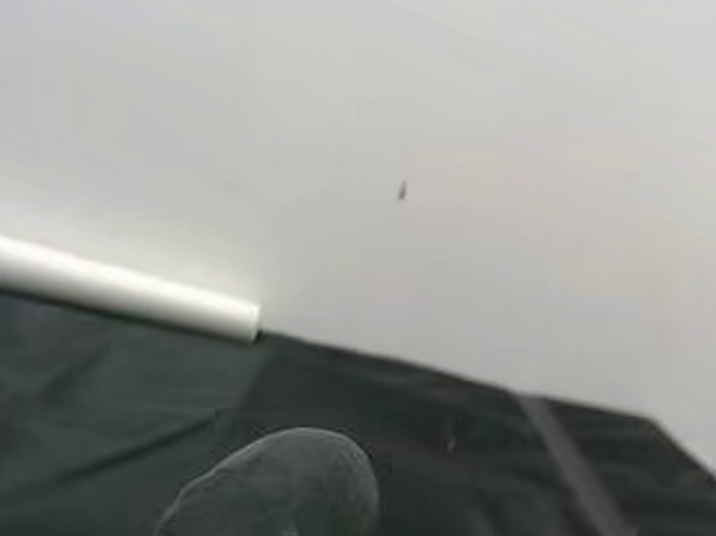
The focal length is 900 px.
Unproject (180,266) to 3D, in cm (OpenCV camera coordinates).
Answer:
(-11.0, 0.0, 59.6)

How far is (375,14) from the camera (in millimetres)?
567

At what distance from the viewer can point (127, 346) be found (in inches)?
19.57

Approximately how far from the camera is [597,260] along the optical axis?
23.62 inches

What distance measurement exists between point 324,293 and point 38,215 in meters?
0.18

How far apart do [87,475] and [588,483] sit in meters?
0.25

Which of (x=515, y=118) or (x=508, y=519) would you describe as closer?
(x=508, y=519)

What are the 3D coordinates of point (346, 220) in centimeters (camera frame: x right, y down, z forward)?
(-0.6, -3.1, 59.4)

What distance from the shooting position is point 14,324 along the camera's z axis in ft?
1.60

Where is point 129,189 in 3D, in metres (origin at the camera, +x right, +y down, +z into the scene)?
(-0.137, -0.047, 0.586)

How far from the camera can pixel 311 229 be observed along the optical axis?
59.4 centimetres

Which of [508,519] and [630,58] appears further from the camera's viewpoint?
[630,58]

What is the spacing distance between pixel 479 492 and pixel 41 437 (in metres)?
0.19

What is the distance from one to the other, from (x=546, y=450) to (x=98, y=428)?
0.803ft

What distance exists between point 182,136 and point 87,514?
0.32 metres

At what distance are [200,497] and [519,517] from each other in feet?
1.10

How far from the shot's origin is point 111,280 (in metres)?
0.57

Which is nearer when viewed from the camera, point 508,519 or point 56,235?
point 508,519

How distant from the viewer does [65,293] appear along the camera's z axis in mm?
560

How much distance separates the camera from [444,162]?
588 millimetres

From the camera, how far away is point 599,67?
572 mm
